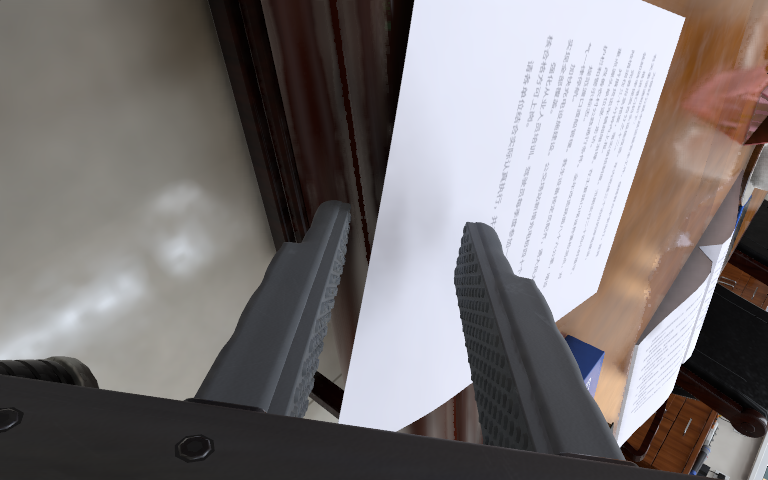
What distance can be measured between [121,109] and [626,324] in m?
0.80

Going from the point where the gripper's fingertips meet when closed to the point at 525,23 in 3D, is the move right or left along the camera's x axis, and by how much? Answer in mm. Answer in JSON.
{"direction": "right", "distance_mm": 49}

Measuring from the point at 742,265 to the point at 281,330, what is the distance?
2705 mm

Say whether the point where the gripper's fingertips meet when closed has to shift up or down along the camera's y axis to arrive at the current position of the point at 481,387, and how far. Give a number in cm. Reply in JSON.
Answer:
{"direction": "down", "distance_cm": 3.6}

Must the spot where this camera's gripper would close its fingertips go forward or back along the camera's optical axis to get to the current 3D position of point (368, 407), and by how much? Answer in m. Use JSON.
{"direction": "forward", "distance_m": 0.033}

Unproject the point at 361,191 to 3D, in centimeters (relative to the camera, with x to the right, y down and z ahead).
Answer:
(-1.0, -2.2, 25.0)

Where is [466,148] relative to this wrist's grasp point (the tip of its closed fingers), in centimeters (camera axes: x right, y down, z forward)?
(2.5, -3.7, 1.1)

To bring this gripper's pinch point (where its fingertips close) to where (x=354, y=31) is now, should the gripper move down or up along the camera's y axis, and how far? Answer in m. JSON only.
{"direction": "up", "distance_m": 0.073}

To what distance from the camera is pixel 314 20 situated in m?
0.21

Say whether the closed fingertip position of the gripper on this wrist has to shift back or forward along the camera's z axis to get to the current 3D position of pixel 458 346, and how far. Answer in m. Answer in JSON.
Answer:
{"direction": "forward", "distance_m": 0.072}

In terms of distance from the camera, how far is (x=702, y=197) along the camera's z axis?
691mm

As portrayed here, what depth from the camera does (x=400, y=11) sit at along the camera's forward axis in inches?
7.22

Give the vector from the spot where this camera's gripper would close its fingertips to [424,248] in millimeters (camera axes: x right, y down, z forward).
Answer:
(9, 3, 14)

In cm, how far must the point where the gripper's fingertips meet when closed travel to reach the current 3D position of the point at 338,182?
6.4

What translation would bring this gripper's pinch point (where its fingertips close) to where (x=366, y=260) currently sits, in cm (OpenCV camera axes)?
(-1.6, 0.9, 6.9)

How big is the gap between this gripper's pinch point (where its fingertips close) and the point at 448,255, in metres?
0.04

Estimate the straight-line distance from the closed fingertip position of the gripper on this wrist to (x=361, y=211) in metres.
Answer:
0.06

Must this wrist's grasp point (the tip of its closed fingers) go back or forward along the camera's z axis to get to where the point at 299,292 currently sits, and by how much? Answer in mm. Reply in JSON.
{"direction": "back", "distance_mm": 76}

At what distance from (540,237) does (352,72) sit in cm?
16.1

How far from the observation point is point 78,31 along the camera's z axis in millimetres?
809
